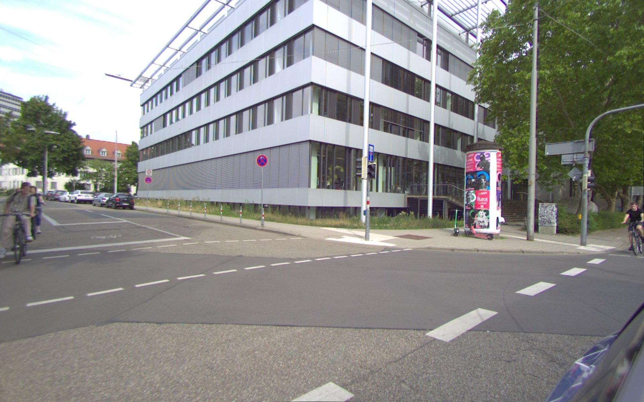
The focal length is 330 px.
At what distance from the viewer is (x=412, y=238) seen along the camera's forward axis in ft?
43.4

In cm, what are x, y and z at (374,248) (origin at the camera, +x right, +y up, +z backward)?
(185, -161, -1089)

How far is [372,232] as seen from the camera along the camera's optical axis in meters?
14.8

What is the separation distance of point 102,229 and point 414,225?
14.6m

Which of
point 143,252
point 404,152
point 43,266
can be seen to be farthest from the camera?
point 404,152

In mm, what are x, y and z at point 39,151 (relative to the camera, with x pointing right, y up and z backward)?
(-53553, 8442, -64011)

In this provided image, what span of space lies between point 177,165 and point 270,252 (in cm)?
3781

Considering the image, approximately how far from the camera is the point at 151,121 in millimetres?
52508

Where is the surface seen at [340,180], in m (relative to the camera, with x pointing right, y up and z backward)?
(1.88, 1.31, -27.27)

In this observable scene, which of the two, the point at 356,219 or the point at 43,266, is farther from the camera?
the point at 356,219

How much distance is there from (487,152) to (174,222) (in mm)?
15647

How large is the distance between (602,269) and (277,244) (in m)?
8.56

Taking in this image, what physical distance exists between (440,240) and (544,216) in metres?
9.16

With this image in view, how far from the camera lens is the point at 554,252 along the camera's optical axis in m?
11.4

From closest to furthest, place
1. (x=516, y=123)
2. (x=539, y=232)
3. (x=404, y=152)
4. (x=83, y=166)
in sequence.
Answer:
(x=539, y=232)
(x=516, y=123)
(x=404, y=152)
(x=83, y=166)

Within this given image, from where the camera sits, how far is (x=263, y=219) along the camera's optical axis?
2052 cm

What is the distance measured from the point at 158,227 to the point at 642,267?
16576mm

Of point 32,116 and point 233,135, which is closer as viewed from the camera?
point 233,135

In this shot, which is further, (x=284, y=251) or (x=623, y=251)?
(x=623, y=251)

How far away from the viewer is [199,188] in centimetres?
3662

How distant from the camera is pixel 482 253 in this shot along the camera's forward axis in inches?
410

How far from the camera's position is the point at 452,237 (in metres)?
14.1

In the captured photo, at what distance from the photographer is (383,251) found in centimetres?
1022
